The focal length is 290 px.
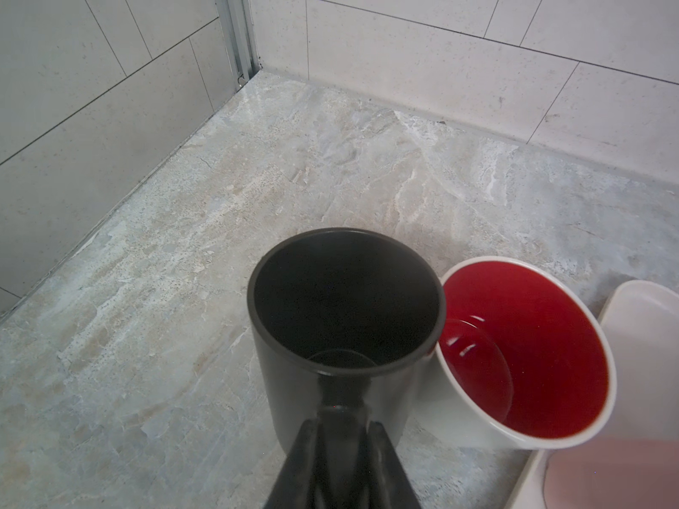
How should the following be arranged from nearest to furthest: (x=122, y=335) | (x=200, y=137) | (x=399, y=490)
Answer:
1. (x=399, y=490)
2. (x=122, y=335)
3. (x=200, y=137)

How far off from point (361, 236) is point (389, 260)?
0.018 metres

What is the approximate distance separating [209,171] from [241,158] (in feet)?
0.116

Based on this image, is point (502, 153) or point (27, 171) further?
point (502, 153)

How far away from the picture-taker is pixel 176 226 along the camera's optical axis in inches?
10.19

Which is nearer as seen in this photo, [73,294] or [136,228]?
[73,294]

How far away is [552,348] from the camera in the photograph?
0.506 feet

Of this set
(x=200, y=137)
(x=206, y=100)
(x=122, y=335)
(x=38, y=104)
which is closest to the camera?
(x=122, y=335)

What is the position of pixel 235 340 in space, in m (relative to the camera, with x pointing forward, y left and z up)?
(0.207, 0.077, -0.060)

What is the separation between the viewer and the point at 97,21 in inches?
10.55

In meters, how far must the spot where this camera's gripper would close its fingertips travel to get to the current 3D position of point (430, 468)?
0.120

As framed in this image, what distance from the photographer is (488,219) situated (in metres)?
0.279

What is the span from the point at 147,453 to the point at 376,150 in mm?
316

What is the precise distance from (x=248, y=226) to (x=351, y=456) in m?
0.223

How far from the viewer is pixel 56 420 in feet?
0.575

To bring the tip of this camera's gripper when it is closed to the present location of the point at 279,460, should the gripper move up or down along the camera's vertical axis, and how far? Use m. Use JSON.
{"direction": "down", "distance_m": 0.063}

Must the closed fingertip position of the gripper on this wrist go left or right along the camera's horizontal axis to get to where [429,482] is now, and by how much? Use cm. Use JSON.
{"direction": "right", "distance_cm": 5.7}

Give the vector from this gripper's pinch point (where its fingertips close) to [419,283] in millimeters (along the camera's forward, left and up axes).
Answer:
(41, -39, 43)

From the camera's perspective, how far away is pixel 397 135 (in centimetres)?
34.0

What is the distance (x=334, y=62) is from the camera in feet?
1.304

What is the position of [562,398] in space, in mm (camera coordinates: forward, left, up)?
(140, -112, -68)

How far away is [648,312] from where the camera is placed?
229 millimetres

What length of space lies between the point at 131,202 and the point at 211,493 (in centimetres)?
24.3

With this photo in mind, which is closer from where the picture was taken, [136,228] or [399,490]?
[399,490]

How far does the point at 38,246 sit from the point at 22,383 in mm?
142

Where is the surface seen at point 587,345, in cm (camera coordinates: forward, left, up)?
(13.8, -12.2, -4.2)

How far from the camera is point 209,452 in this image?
0.557 feet
